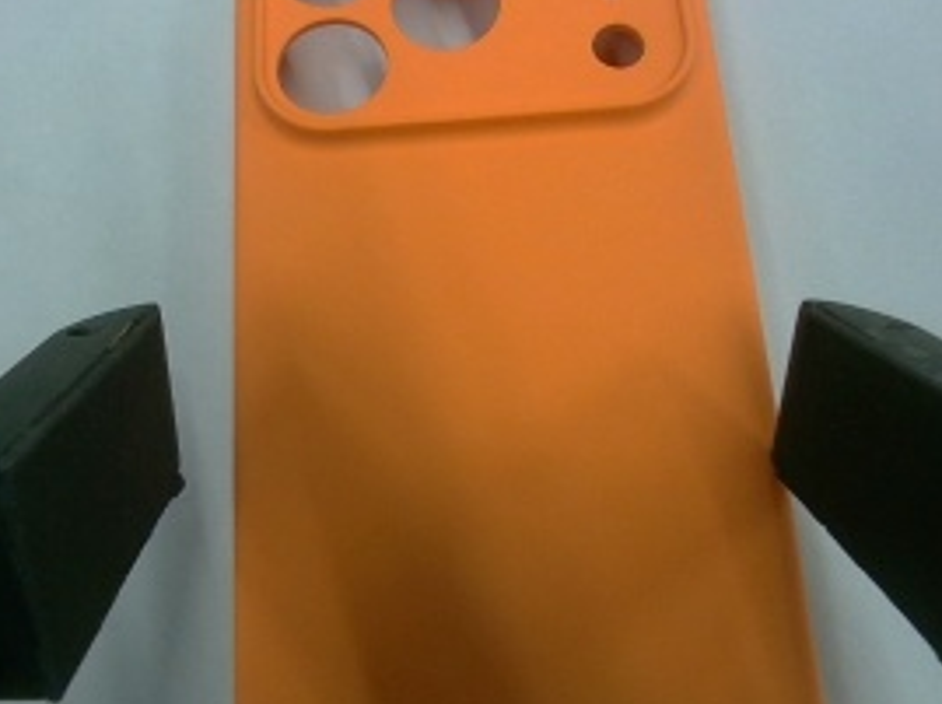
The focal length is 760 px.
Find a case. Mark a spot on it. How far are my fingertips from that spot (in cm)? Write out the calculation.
Where the fingertips would meet: at (482, 404), depth ≈ 11.2 cm
Case: at (506, 380), depth ≈ 10.5 cm
Ahead = object depth − fingertip depth = 10.5 − 11.2 = -0.7 cm
Right of the fingertips ≈ 0.3 cm
Down from the fingertips ≈ -0.4 cm
Distance = √(ahead² + right² + down²) = √((-0.7)² + 0.3² + (-0.4)²) = 0.9 cm
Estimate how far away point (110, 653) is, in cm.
11.0
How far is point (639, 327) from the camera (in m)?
0.106
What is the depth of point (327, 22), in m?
0.119
